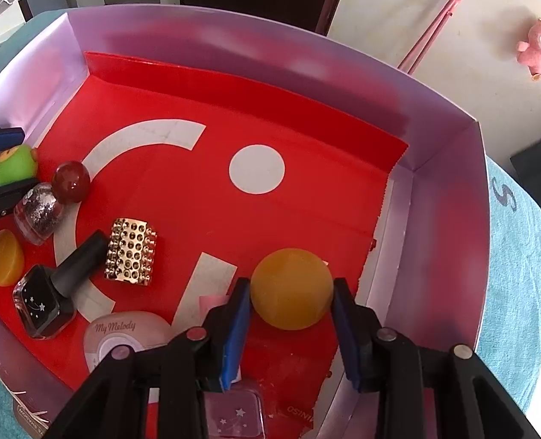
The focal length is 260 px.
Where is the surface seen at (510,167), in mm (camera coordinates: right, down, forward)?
(1276, -284, 937)

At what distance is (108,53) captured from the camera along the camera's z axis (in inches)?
5.36

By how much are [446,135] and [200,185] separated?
14.1 centimetres

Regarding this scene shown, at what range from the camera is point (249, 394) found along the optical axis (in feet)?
0.303

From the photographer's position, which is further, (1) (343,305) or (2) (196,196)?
(2) (196,196)

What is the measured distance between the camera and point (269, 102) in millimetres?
140

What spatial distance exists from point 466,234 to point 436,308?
0.035 m

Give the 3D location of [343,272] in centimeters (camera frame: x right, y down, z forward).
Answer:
(3.8, 2.8, 13.0)

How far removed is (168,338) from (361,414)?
103 mm

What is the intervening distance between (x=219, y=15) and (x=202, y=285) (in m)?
0.140

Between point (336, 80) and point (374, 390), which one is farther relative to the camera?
point (336, 80)

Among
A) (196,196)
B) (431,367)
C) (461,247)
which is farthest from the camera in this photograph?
(196,196)

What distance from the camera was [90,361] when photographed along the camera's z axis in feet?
0.282

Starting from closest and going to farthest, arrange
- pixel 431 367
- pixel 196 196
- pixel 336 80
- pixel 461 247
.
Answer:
pixel 431 367, pixel 461 247, pixel 336 80, pixel 196 196

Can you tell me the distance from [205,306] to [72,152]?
0.142m

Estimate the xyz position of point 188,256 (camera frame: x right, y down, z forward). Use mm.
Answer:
(-42, 19, 129)

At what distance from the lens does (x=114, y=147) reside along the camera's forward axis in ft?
0.470

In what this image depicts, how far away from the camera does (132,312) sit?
0.335 feet

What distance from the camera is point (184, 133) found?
0.150 meters

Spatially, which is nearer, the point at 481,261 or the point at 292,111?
the point at 481,261

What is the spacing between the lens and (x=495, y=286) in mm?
140

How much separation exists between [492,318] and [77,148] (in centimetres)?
32.4

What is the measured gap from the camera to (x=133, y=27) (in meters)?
0.119
